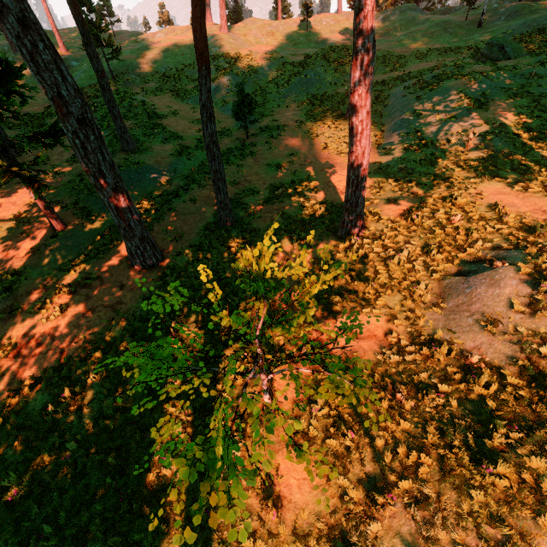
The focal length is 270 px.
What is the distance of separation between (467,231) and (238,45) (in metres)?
35.6

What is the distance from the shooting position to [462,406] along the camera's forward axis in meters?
6.21

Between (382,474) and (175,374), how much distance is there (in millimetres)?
4690

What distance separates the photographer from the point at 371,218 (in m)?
11.9

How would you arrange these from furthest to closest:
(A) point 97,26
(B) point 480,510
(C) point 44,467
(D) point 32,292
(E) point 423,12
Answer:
(E) point 423,12, (A) point 97,26, (D) point 32,292, (C) point 44,467, (B) point 480,510

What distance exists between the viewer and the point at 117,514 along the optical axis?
590 centimetres

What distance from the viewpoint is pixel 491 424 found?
17.7 feet

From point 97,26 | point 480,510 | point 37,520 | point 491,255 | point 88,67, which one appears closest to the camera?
point 480,510

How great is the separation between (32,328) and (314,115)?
881 inches

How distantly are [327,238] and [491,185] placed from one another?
7480mm

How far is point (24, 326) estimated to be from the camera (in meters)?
9.73

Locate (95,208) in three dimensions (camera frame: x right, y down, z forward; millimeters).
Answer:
(-9336, -3425, 14328)

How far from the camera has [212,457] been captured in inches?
113

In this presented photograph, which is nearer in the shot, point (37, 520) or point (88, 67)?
point (37, 520)

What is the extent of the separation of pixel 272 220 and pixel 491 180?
986cm

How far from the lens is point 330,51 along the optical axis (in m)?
29.1

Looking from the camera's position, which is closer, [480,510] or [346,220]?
[480,510]

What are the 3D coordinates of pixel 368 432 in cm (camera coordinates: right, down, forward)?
(216, 361, 619)

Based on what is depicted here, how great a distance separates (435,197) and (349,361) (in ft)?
35.1

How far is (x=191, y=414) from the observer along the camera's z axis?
735cm

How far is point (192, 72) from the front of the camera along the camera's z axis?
29.5 metres

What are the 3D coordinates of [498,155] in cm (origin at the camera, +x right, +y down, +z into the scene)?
(1056, -551, 1283)

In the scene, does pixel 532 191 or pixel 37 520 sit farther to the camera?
pixel 532 191
